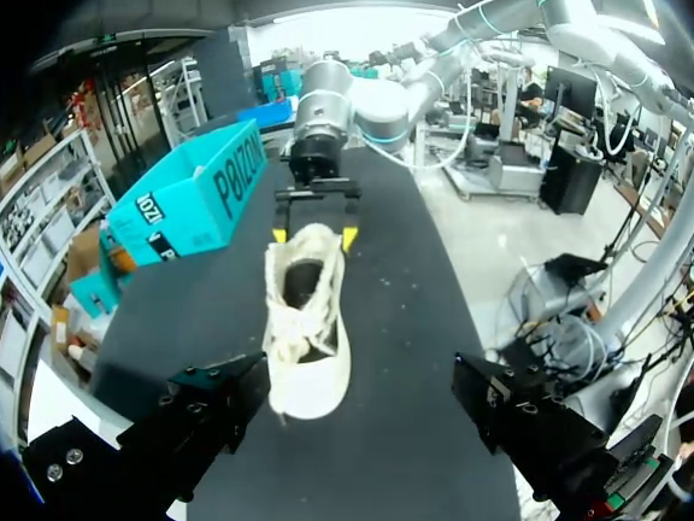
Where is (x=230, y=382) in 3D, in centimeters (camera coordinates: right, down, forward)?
(-3.8, 3.9, 7.0)

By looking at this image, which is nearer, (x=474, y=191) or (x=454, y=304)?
(x=454, y=304)

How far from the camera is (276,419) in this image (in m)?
0.235

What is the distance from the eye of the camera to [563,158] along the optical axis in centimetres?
133.1

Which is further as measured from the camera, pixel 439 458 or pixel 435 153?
pixel 435 153

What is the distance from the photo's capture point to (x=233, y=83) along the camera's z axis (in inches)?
51.95

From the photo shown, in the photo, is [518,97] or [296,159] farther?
[518,97]

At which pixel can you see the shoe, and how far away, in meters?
[306, 322], 0.233 meters

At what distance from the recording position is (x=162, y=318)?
0.351 m

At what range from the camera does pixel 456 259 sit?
134.0 cm

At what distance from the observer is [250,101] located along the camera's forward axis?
56.80 inches

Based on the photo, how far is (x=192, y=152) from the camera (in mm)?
668

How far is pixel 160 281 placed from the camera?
0.420 meters

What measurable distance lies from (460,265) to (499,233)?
460mm

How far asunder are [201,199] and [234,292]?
0.561 feet

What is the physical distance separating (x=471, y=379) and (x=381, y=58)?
1722 mm

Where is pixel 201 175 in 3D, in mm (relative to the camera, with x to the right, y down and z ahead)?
(-251, -147, 371)

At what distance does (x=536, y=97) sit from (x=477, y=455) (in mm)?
2730
